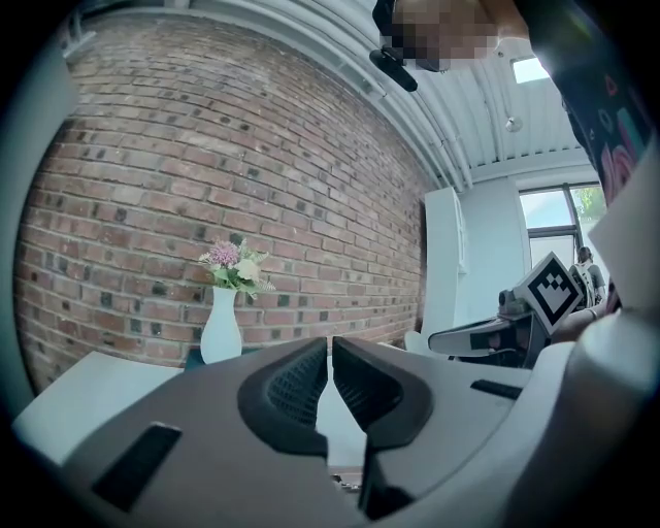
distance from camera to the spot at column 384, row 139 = 1036 mm.
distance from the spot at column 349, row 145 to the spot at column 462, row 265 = 1258 mm.
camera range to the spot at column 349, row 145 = 771 mm.
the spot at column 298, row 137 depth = 580 mm.
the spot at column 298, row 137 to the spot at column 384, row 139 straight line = 862 mm.
